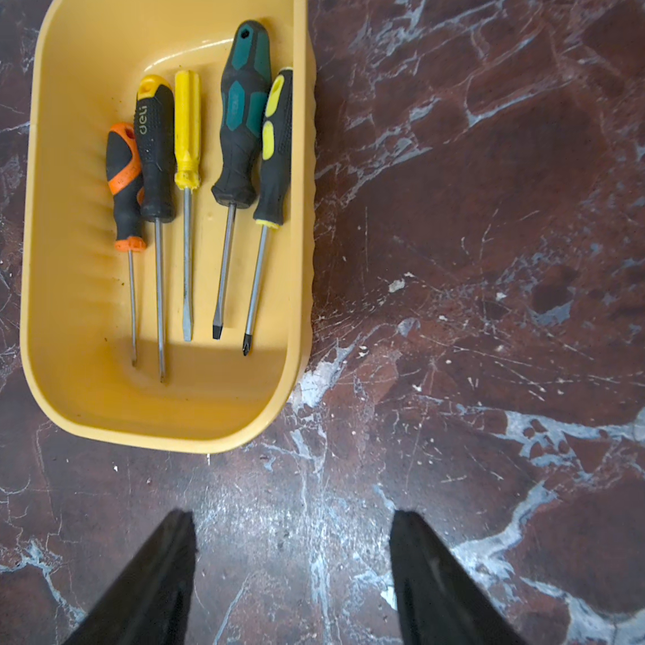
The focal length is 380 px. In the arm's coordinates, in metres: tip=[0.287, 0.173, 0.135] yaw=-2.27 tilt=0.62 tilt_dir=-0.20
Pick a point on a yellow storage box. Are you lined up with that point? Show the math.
Yellow storage box: at (131, 21)
Going straight down, the gripper lands at: (367, 420)
Offset right in the image ≈ -0.140 m
Offset up in the image ≈ 0.229 m
Image right, in the arm's axes = (cos(yaw), sin(yaw)) = (cos(-2.27), sin(-2.27)) = (-0.644, -0.765)
Image up, in the arm's axes = (-sin(yaw), cos(yaw)) = (0.765, -0.644)
Move = offset right × image right + offset up × image up = -0.140 × (-0.644, -0.765) + 0.229 × (0.765, -0.644) = (0.265, -0.040) m
Target = tip + move = (0.287, 0.173) + (0.265, -0.040) = (0.552, 0.133) m
Distance to move = √(0.265² + (-0.040)²) = 0.268 m
Lined up (within 0.02 m)? 0.268 ≥ 0.02, so no
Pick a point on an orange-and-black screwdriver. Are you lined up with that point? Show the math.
Orange-and-black screwdriver: at (124, 160)
Going straight down, the gripper lands at: (367, 420)
Offset right in the image ≈ -0.152 m
Offset up in the image ≈ 0.150 m
Image right, in the arm's axes = (cos(yaw), sin(yaw)) = (cos(-2.27), sin(-2.27)) = (-0.644, -0.765)
Image up, in the arm's axes = (-sin(yaw), cos(yaw)) = (0.765, -0.644)
Move = offset right × image right + offset up × image up = -0.152 × (-0.644, -0.765) + 0.150 × (0.765, -0.644) = (0.213, 0.020) m
Target = tip + move = (0.287, 0.173) + (0.213, 0.020) = (0.500, 0.193) m
Distance to move = √(0.213² + 0.020²) = 0.214 m
Lined up (within 0.02 m)? 0.214 ≥ 0.02, so no
